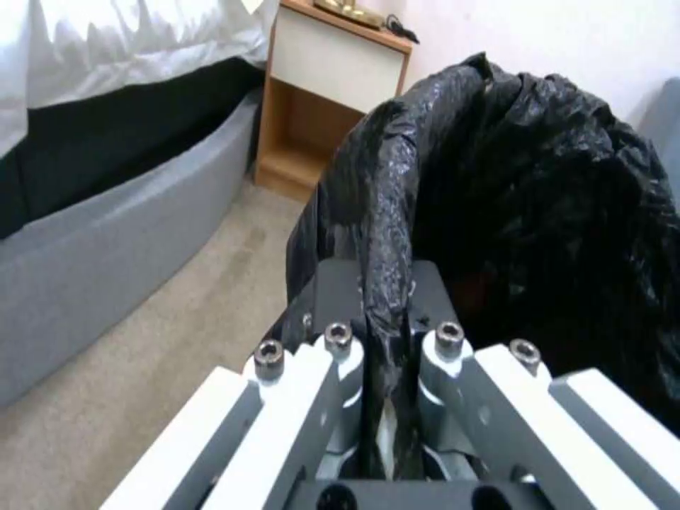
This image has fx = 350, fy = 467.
<question>Tell me how far it is between the surface at (x=321, y=81) and the surface at (x=44, y=415). Use cm.</question>
<answer>84.9 cm</answer>
<question>Check if the surface at (x=54, y=431) is closer to camera than the surface at (x=219, y=442). (Y/N)</question>
<answer>N</answer>
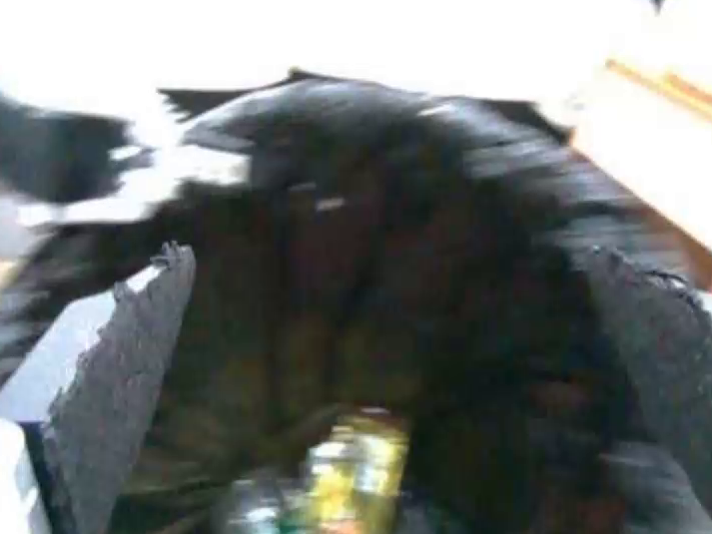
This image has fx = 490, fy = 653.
<question>Tell me how far it is between the surface at (x=548, y=189) and the surface at (x=322, y=47). Use cm.</question>
<answer>63.4 cm</answer>
<question>Check if the surface at (x=322, y=47) is closer to camera than the surface at (x=670, y=122). (Y/N)</question>
<answer>Y</answer>
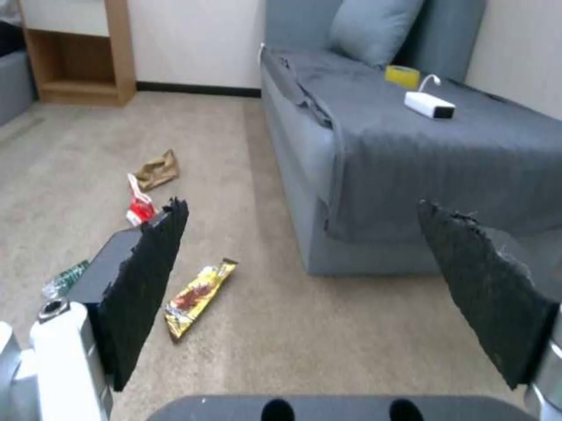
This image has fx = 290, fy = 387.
<question>Tell me how far it is between the surface at (x=194, y=137) and the surface at (x=191, y=36). Use cm.</question>
<answer>74.8 cm</answer>
<question>Check if the surface at (x=489, y=83) is closer to camera than the surface at (x=534, y=64). (Y/N)</question>
<answer>N</answer>
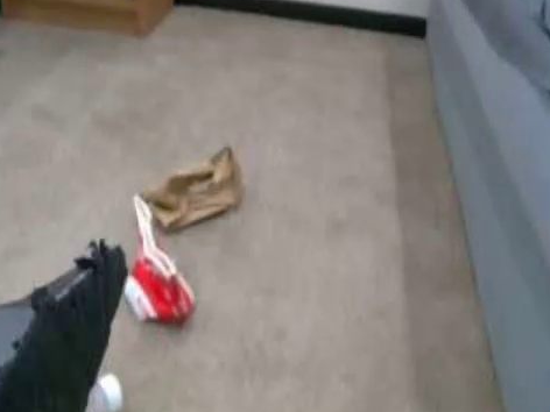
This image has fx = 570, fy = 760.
<question>Tell me how far it is between the surface at (x=107, y=146) and the surface at (x=445, y=14). Use cm.</question>
<answer>73.0 cm</answer>
<question>Check if the surface at (x=427, y=135) is closer to camera than the surface at (x=4, y=186). (Y/N)</question>
<answer>N</answer>
